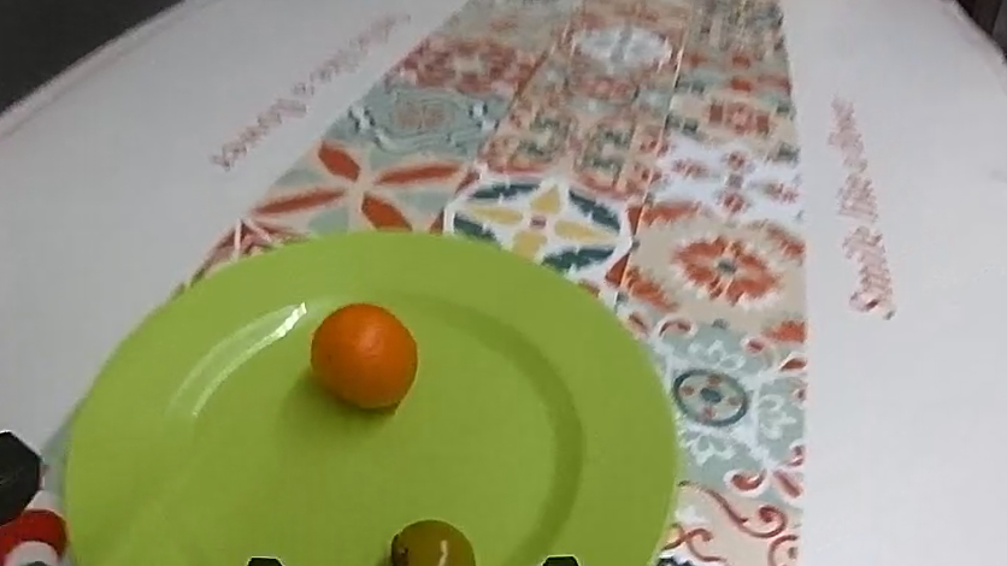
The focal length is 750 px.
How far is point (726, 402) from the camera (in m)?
0.29
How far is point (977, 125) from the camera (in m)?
0.49
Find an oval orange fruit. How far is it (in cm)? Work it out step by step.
Pixel: (364, 357)
Edge pixels: (315, 330), (413, 379)
Span in pixels = √((413 - 315)² + (379 - 330)²) = 110 px
Real span ≈ 4.0 cm
Distance from the camera = focal length · real span / span in pixels = 750 · 4.0 / 110 = 27.3 cm
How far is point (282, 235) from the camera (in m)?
0.38
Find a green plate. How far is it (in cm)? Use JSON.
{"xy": [210, 454], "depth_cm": 27.5}
